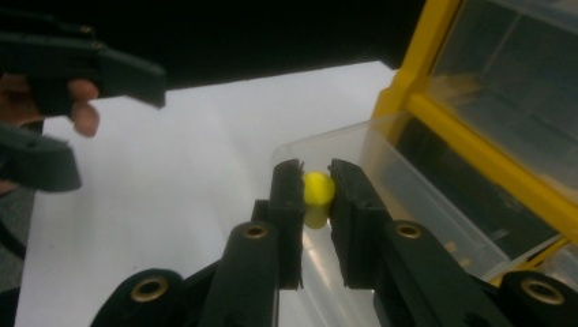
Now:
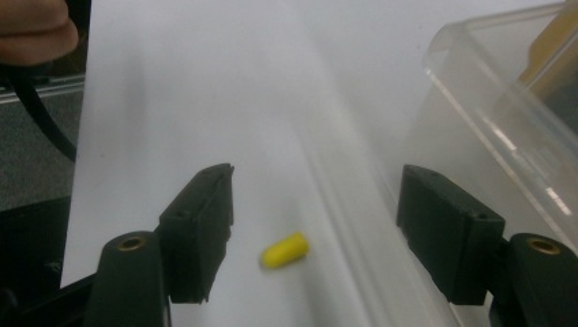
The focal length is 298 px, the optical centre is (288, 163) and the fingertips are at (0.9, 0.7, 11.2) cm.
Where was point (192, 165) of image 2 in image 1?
[129, 246]
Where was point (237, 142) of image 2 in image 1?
[166, 223]
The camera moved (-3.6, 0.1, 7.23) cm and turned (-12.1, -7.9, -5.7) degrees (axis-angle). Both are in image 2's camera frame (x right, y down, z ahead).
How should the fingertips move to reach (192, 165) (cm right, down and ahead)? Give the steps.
Match in image 1: (129, 246)
Lens distortion: small
Corrected for the turn = (129, 246) rotated by (12.1, 7.9, 5.7) degrees = (178, 165)
Parallax in x = 178 − 192 = -14 px
Pixels from centre = 178 − 288 = -110 px
Depth = (focal length × move right − pixels from centre × move ahead) ÷ parallax = (298 × (-3.6) − (-110) × 7.23) ÷ (-14) = (-1072.8 − (-795.3)) ÷ (-14) = -277.5 ÷ (-14) = 19.8 cm
Right of the camera = (x − centre x) × depth ÷ focal length = (192 − 288) × 19.8 ÷ 298 = -6.4 cm
Down from the camera = (y − centre y) × depth ÷ focal length = (165 − 163) × 19.8 ÷ 298 = 0.1 cm
Offset = (right, down, depth) − fingertips = (-6.4, 0.1, 19.8) − (0.9, 0.7, 11.2) = (-7.3, -0.6, 8.6) cm
Is that point where the fingertips would close? no
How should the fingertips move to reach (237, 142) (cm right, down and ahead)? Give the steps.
Match in image 1: (166, 223)
Lens distortion: small
Corrected for the turn = (166, 223) rotated by (12.1, 7.9, 5.7) degrees = (211, 148)
Parallax in x = 211 − 237 = -26 px
Pixels from centre = 211 − 288 = -77 px
Depth = (focal length × move right − pixels from centre × move ahead) ÷ parallax = (298 × (-3.6) − (-77) × 7.23) ÷ (-26) = (-1072.8 − (-556.71)) ÷ (-26) = -516.09 ÷ (-26) = 19.8 cm
Right of the camera = (x − centre x) × depth ÷ focal length = (237 − 288) × 19.8 ÷ 298 = -3.4 cm
Down from the camera = (y − centre y) × depth ÷ focal length = (142 − 163) × 19.8 ÷ 298 = -1.4 cm
Offset = (right, down, depth) − fingertips = (-3.4, -1.4, 19.8) − (0.9, 0.7, 11.2) = (-4.3, -2.1, 8.6) cm
Is that point where the fingertips would close? no
